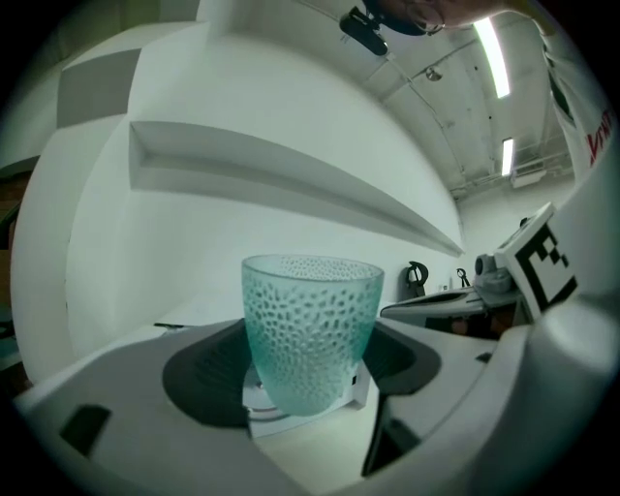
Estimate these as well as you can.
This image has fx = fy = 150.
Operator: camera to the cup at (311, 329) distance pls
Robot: I'd estimate 51 millimeters.
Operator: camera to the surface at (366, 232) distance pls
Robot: I'd estimate 776 millimeters.
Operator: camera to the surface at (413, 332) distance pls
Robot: I'd estimate 50 millimeters.
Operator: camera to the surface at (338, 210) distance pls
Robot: I'd estimate 691 millimeters.
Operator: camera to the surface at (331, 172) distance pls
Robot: I'd estimate 540 millimeters.
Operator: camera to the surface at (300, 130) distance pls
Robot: I'd estimate 437 millimeters.
